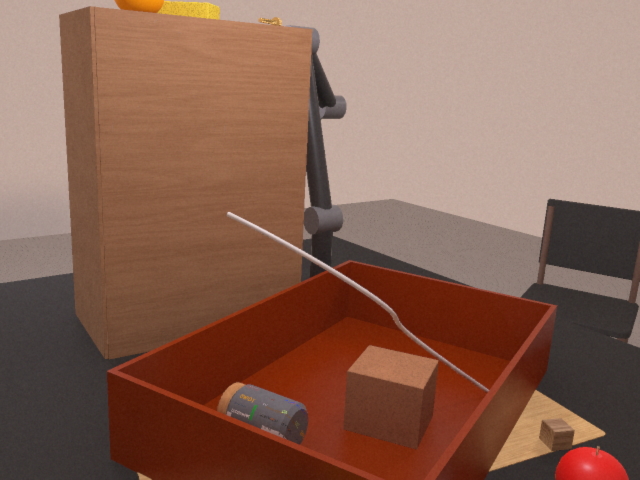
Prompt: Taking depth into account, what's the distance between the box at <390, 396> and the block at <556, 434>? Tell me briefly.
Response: Roughly 229mm in a straight line.

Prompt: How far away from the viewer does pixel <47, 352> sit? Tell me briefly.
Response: Around 1029mm.

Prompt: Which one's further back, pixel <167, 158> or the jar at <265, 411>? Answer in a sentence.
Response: Pixel <167, 158> sits farther back.

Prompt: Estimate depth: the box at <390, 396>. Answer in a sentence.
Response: The camera is 803mm from the box at <390, 396>.

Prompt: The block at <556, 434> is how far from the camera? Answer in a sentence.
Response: I'd estimate 814mm.

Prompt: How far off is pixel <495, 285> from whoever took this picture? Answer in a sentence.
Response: I'd estimate 4197mm.

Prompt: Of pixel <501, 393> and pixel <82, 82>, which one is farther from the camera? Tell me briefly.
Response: Pixel <82, 82>.

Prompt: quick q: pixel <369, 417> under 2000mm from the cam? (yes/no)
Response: Yes.

